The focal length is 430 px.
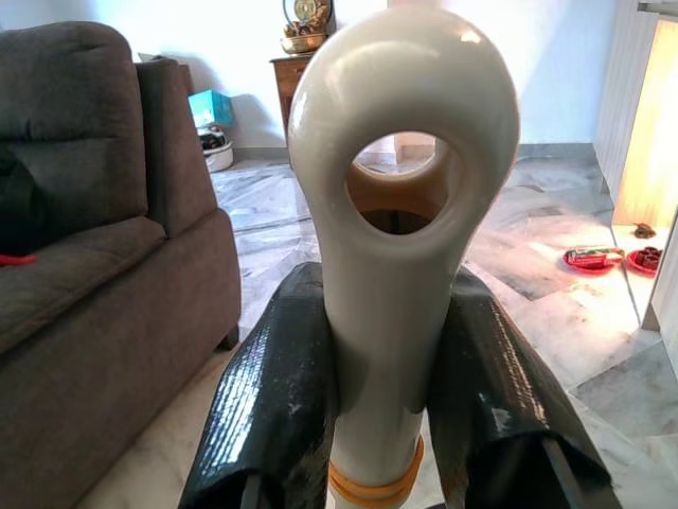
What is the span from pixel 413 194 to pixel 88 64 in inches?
37.60

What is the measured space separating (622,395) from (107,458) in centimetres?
110.2

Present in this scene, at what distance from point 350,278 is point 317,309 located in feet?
0.042

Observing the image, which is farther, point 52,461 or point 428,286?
point 52,461

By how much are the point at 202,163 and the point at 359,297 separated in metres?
1.027

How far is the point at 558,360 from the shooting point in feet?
3.543

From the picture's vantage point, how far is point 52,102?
0.817 m

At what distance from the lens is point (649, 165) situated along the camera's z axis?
146.4 centimetres

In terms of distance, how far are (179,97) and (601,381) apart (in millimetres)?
1153

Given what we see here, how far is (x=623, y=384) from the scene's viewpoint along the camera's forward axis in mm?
989

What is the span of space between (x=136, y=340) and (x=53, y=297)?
0.172 meters

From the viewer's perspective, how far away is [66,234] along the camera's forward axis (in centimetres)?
84.0

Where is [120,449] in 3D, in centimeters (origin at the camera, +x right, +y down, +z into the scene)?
(-45.7, 40.0, 88.1)

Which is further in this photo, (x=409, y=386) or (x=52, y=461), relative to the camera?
(x=52, y=461)

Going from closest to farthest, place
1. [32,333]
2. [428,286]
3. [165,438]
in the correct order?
[428,286] < [32,333] < [165,438]

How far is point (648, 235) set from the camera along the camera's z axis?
149.9 centimetres

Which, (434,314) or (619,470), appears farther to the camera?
(619,470)

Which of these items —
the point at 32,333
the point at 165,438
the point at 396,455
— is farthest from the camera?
the point at 165,438

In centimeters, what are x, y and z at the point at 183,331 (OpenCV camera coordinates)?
(-36.6, 17.8, 99.0)

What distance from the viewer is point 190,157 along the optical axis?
3.183 feet

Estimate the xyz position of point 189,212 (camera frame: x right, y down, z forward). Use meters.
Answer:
(-0.349, -0.093, 0.977)

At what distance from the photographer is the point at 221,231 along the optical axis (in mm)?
1074

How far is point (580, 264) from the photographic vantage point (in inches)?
54.39
